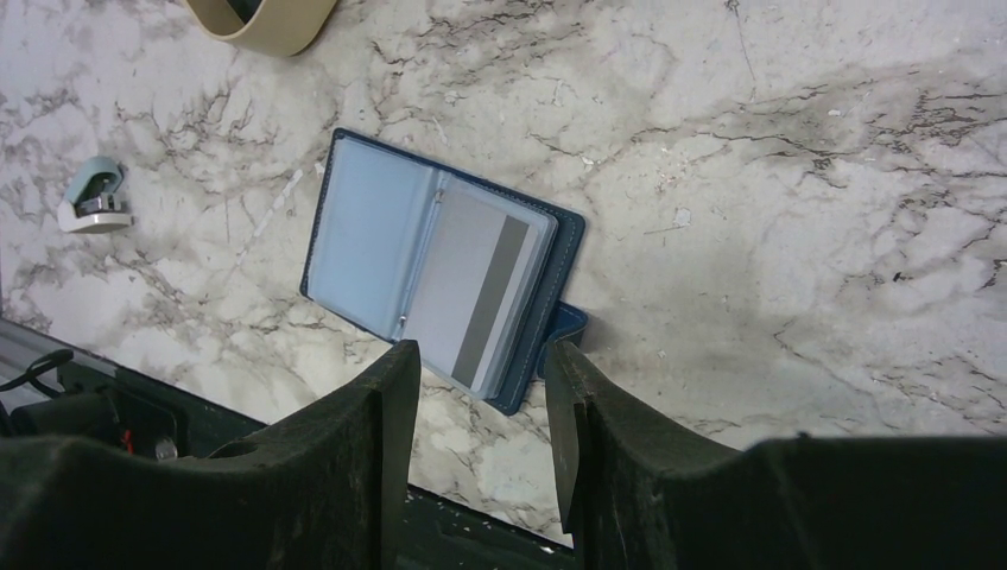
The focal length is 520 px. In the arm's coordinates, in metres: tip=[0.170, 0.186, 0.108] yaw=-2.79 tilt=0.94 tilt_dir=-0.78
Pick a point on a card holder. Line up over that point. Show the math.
Card holder: at (356, 232)
Spot straight below the gripper: (597, 318)
Gap right in the picture ≈ -0.133 m
Gap up in the picture ≈ 0.042 m
Picture right, in the arm's axes = (cos(yaw), sin(yaw)) = (cos(-2.79), sin(-2.79)) = (-0.939, -0.344)
Picture up, in the arm's axes = (-sin(yaw), cos(yaw)) = (0.344, -0.939)
Move = gap right × picture right + gap up × picture up = -0.133 × (-0.939, -0.344) + 0.042 × (0.344, -0.939) = (0.139, 0.006) m
Target = tip + move = (0.170, 0.186) + (0.139, 0.006) = (0.309, 0.192) m
Distance to move = √(0.139² + 0.006²) = 0.139 m
Lined up to begin with (within 0.02 m)? 0.139 ≥ 0.02, so no
